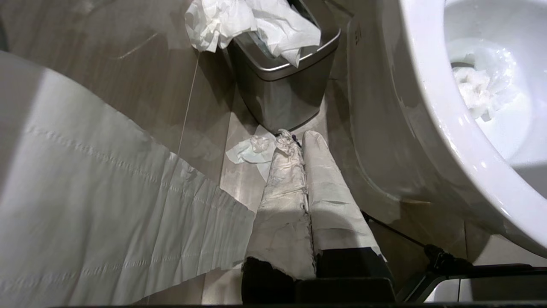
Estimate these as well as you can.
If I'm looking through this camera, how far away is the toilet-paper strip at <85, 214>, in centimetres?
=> 11.1cm
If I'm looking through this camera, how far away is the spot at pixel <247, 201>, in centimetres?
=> 65.7cm
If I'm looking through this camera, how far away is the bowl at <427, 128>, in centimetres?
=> 30.2cm
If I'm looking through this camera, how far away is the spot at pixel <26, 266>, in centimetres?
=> 9.0cm
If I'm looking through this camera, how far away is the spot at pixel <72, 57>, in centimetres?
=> 20.7cm
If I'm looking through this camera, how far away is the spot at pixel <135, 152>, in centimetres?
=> 14.0cm
